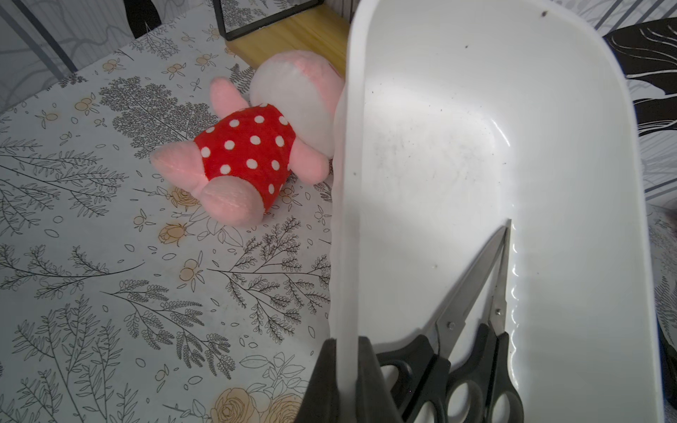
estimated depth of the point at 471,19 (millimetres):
113
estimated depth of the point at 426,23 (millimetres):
113
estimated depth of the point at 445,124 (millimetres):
155
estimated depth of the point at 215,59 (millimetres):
302
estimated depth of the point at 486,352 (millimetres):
137
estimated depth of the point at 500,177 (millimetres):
164
